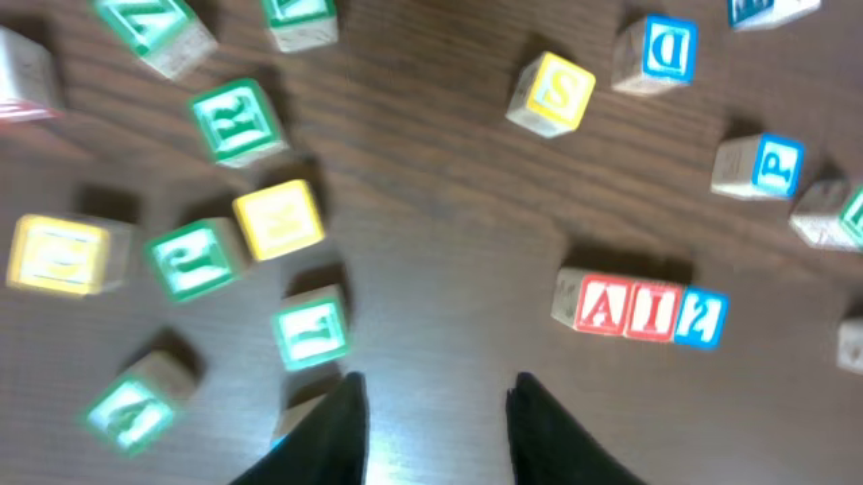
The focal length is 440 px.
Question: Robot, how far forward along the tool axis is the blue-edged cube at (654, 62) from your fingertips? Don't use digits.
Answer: one hundred seventy-four millimetres

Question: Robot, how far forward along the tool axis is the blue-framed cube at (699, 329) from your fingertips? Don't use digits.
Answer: one hundred twenty-seven millimetres

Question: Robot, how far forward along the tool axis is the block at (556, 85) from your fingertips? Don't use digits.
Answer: one hundred fifty-nine millimetres

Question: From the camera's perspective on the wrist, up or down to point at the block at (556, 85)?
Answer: up

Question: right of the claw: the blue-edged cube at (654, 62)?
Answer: yes

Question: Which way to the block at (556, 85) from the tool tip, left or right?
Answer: right

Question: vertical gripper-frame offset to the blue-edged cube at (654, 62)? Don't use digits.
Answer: up: fifty-seven millimetres

